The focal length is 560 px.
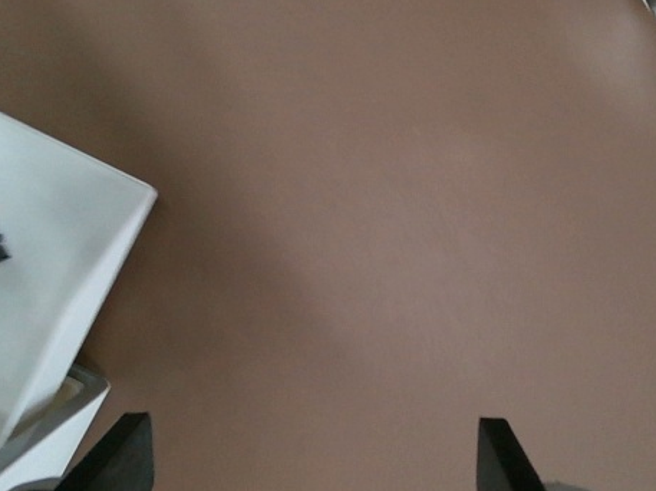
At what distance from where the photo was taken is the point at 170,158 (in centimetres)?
46.1

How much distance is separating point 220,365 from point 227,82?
235 mm

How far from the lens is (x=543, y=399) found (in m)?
0.475

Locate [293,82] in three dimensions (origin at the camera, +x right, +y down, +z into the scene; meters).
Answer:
(-0.028, -0.135, 0.459)

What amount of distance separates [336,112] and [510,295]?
21.4 centimetres

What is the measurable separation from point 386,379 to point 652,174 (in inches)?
11.44

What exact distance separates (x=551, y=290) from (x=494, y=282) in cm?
5.1

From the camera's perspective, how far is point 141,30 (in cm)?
45.6

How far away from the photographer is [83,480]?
4.75 inches

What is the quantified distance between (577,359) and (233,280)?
0.996ft

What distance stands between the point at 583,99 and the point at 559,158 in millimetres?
55

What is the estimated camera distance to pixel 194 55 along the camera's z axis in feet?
1.499

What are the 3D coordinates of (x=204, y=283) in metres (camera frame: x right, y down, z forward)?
(-0.102, 0.031, 0.468)

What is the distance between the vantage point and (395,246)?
0.469m

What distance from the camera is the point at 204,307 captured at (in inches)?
18.48

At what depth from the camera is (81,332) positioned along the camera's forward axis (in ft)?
1.327

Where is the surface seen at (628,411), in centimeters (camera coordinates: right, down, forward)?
(26.3, 14.5, 47.5)

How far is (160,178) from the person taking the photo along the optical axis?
46.3cm
